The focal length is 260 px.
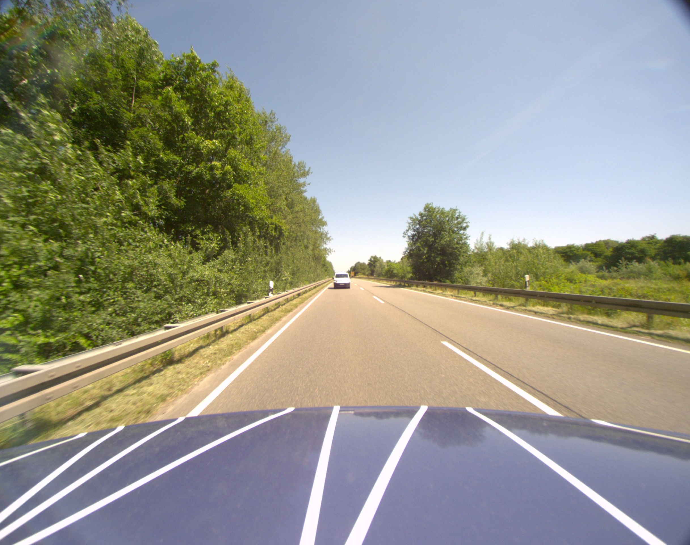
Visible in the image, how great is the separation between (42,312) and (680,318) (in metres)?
12.2

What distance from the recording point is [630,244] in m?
81.0

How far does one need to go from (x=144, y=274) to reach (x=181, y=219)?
564 cm

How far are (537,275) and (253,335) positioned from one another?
116ft

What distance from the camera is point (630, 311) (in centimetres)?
643

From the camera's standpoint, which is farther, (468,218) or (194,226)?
(468,218)

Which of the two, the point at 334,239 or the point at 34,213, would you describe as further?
the point at 334,239

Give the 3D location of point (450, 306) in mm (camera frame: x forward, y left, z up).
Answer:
(12325, -4937, -1620)

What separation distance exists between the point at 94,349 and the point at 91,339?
1.44 ft

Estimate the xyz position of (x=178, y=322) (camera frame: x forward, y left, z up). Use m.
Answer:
(8.02, 5.29, -1.58)

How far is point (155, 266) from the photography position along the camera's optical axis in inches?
261

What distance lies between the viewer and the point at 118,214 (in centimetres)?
723

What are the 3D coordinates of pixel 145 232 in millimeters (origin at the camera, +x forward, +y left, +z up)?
(9348, 7369, 1484)

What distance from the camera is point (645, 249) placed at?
7845 centimetres

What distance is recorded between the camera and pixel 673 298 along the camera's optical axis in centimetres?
1873

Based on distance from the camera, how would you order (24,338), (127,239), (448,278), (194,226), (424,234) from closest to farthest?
1. (24,338)
2. (127,239)
3. (194,226)
4. (448,278)
5. (424,234)

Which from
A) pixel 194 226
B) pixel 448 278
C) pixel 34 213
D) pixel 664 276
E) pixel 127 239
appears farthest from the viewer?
pixel 664 276

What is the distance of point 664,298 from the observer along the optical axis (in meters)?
18.7

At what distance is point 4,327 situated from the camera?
3.83 m

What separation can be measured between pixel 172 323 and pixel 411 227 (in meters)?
25.2

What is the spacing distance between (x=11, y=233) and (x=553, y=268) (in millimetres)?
40493

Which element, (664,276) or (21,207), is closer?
(21,207)

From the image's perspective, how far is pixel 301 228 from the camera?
2652cm
